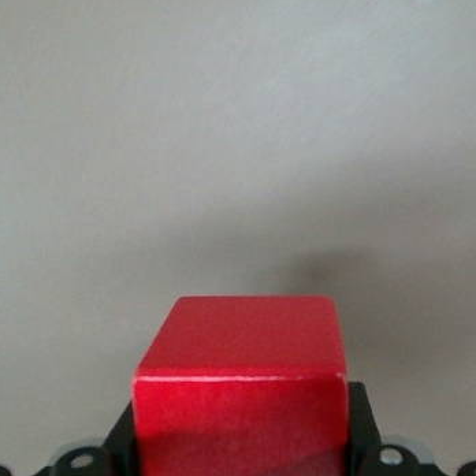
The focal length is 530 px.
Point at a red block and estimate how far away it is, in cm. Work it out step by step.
Pixel: (241, 395)
Edge pixels: (136, 414), (346, 414)
Size in the image = 346 − 136 = 210 px
Actual size ≈ 4.9 cm
Depth = focal length × actual size / size in the image = 530 × 4.9 / 210 = 12.4 cm
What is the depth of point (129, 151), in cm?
28.8
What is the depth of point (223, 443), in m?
0.122
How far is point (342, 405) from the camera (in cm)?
12.2
